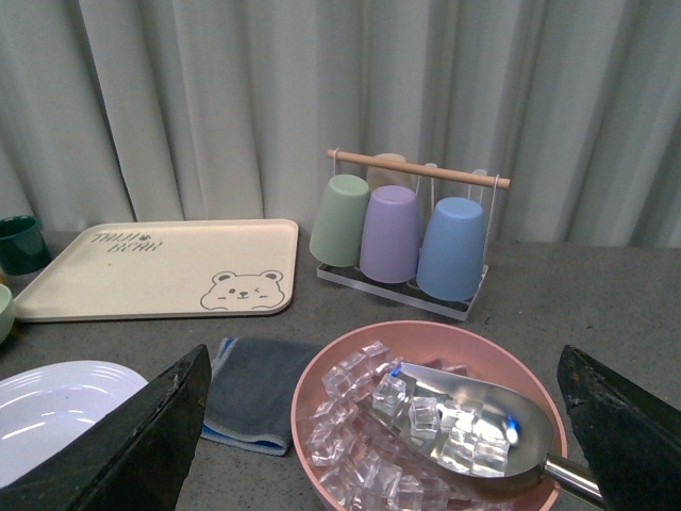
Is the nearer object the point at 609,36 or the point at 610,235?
the point at 609,36

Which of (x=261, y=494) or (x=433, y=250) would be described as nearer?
(x=261, y=494)

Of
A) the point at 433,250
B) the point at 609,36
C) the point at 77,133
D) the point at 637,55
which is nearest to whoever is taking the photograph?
the point at 433,250

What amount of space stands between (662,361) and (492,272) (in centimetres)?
24.3

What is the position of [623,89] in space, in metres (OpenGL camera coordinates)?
(0.436, 0.264, -0.649)

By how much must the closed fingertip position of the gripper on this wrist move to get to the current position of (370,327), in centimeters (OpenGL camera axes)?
(2.0, -3.9, -29.3)

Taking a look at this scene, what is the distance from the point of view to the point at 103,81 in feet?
2.02

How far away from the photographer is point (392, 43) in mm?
620

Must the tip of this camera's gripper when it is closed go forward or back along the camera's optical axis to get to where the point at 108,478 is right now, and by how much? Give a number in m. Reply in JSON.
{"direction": "back", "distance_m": 0.037}

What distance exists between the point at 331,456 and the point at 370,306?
11.16 inches

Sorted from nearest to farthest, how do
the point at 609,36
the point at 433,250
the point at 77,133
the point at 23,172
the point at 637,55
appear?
the point at 433,250 → the point at 609,36 → the point at 637,55 → the point at 77,133 → the point at 23,172

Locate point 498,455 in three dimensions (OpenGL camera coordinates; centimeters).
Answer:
(11.1, -13.7, -29.7)

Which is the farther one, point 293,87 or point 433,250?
point 293,87

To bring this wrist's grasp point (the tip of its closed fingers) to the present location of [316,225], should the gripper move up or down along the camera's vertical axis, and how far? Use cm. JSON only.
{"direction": "up", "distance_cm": 7.1}

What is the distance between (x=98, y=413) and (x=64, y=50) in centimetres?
52.2

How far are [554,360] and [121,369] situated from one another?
0.49m

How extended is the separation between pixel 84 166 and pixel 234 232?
0.27 meters

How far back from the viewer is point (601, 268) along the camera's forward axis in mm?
676

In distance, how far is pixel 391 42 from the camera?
62.1 cm

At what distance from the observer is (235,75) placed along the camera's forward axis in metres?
0.64

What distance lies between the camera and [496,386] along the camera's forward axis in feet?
1.07

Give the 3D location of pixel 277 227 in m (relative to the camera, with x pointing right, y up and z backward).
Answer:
(-0.117, 0.061, -0.774)

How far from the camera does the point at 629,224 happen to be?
2.372 ft

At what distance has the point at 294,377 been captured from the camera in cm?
45.3

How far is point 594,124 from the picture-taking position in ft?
2.13

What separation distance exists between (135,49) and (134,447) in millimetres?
693

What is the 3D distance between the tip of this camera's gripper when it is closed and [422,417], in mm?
256
